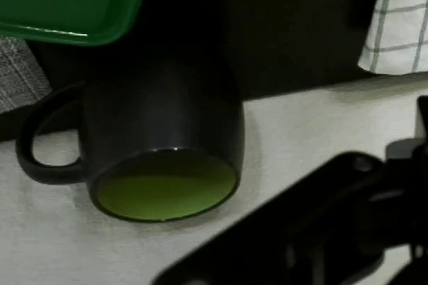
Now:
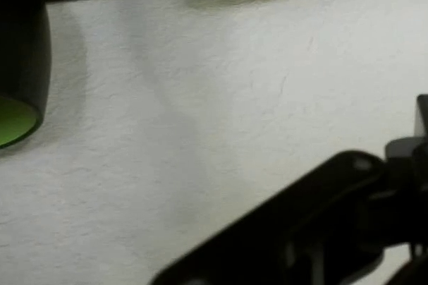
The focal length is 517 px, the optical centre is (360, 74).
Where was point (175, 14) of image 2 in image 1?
[329, 108]
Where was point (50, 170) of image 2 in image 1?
hidden
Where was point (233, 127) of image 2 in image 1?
hidden
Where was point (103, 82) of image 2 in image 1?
[273, 164]
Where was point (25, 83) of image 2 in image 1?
[231, 151]
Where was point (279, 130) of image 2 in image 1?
hidden
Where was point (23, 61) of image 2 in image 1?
[231, 134]
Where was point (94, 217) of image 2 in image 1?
hidden
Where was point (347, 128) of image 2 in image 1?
out of view
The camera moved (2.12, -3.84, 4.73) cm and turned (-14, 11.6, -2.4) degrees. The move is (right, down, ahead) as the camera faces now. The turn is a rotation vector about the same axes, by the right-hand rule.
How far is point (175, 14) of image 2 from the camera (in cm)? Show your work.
In image 1: (329, 108)
Lens distortion: small
Without the rotation = (329, 108) rotated by (14, -11.6, 2.4) degrees = (221, -25)
Disparity in x = 221 - 175 = 46 px
Pixels from centre = 221 - 360 = -139 px
Depth = (focal length · move right - pixels from centre · move ahead) / disparity = (517 · 2.12 - (-139) · 4.73) / 46 = (1096.04 - (-657.47)) / 46 = 1753.51 / 46 = 38.1 cm
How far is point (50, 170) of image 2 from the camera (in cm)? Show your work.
In image 1: hidden, so can't triangulate
Depth by eye ≈ 31.9 cm
